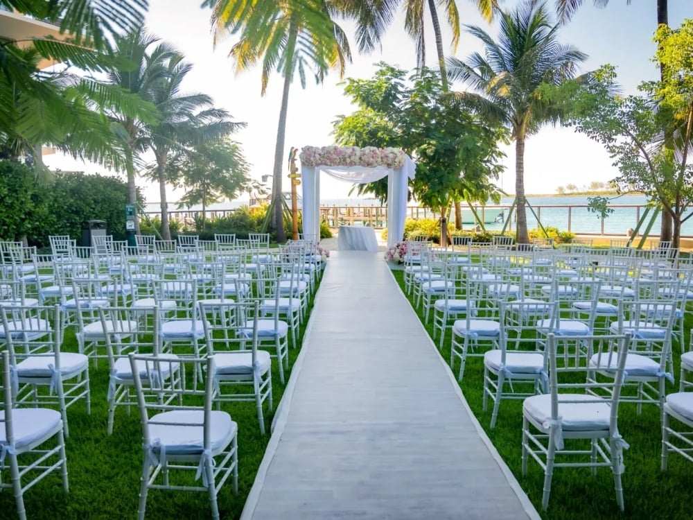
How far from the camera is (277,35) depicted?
70 cm

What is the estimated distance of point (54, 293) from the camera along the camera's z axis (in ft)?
20.9

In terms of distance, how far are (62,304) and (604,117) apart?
9.32 meters

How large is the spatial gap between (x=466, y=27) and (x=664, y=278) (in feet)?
45.0

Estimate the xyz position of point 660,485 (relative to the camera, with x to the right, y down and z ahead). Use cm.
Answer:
(165, 119, 280)

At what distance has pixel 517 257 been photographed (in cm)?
719

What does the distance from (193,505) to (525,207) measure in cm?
1475

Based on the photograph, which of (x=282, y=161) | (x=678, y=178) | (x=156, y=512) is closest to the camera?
(x=156, y=512)

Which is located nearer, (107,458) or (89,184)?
(107,458)

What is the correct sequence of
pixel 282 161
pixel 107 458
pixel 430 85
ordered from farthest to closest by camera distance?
pixel 282 161, pixel 430 85, pixel 107 458

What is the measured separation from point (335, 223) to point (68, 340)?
56.1ft

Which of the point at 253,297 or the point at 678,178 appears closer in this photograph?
the point at 253,297

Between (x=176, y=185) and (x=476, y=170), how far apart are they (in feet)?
44.7

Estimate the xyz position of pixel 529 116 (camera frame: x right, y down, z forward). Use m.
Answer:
(5.07, -3.97, 14.80)

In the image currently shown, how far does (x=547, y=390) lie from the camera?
135 inches

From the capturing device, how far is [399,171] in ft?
42.4

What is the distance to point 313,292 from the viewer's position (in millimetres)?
8539

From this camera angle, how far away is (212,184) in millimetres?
22438

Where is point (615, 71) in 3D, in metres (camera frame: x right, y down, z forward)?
(5.00, -3.51, 9.91)

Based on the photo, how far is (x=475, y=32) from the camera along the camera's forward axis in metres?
15.9

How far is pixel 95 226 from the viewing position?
592 inches

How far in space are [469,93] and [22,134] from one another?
14.9 m

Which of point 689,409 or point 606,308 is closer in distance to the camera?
point 689,409
